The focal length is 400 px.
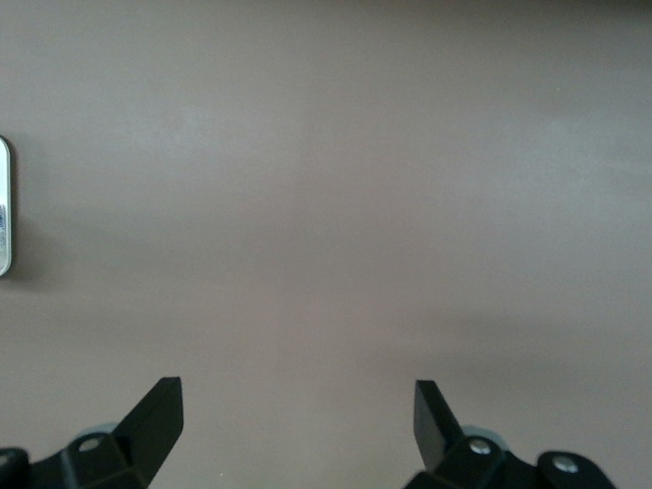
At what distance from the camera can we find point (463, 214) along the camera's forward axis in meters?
0.582

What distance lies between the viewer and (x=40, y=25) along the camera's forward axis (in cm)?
56.1

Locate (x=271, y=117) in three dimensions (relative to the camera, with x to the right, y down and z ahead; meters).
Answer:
(-0.083, -0.186, 0.571)

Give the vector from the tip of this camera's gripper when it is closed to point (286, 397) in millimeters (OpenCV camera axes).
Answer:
(-55, 180, 456)

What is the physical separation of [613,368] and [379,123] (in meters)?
0.522

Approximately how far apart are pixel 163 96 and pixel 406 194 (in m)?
0.383

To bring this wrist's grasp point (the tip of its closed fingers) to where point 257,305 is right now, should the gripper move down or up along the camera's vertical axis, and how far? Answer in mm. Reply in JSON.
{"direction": "down", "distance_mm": 31}

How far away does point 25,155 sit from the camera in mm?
583

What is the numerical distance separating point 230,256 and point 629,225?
596 mm

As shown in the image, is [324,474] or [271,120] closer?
[271,120]

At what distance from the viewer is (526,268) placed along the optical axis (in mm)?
590

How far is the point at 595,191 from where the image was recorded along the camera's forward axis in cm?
57.5

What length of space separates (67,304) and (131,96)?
33.3cm

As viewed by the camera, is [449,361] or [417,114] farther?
[449,361]

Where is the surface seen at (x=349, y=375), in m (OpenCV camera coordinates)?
(0.033, 0.202, 0.614)

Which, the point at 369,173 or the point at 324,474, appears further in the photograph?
the point at 324,474

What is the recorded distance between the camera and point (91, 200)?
58.9 cm

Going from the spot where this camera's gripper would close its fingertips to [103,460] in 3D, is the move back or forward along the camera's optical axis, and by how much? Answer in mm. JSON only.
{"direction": "back", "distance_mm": 62}

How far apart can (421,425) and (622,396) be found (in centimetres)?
65.7

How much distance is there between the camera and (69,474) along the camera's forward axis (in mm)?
97

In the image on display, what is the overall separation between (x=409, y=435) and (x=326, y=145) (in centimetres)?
47.0

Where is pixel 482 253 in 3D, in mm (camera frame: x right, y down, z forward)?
(230, 11, 588)

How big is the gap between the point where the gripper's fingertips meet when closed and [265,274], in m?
0.442

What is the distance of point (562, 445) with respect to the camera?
622 mm

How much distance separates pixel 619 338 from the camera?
0.600 m
